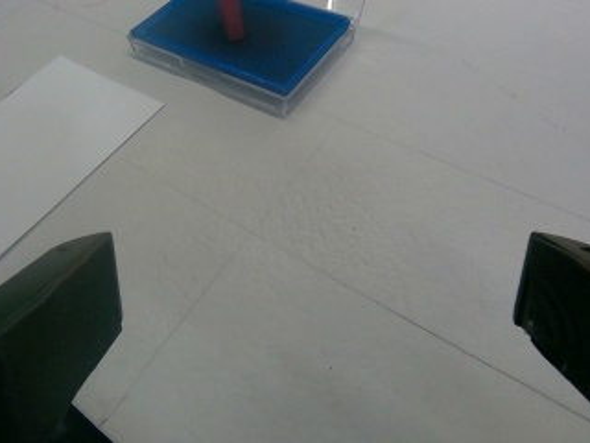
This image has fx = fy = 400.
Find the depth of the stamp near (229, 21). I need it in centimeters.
I'd estimate 25.6 cm.
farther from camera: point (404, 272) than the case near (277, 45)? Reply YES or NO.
NO
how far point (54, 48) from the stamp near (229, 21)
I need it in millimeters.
Estimated: 149 mm.
